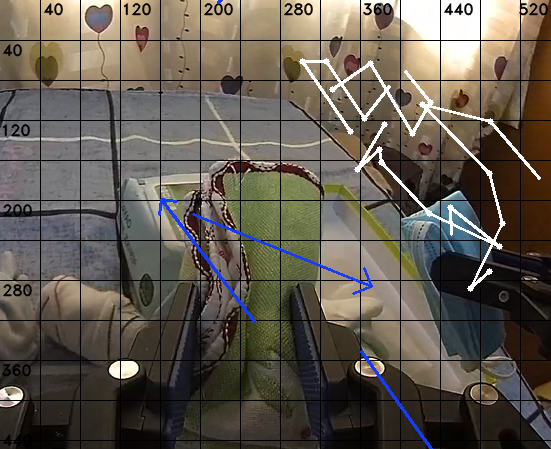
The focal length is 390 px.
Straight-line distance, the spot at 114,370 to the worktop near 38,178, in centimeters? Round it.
about 36cm
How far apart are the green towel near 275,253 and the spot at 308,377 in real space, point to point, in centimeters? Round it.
about 5cm
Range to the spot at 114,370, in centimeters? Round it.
about 8cm
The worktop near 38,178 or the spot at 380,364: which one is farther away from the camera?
the worktop near 38,178
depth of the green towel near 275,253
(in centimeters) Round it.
about 13cm
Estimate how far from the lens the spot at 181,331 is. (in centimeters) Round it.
about 9cm
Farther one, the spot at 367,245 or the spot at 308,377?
the spot at 367,245
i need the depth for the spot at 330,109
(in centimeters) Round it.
about 86cm
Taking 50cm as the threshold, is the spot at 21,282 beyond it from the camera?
nope
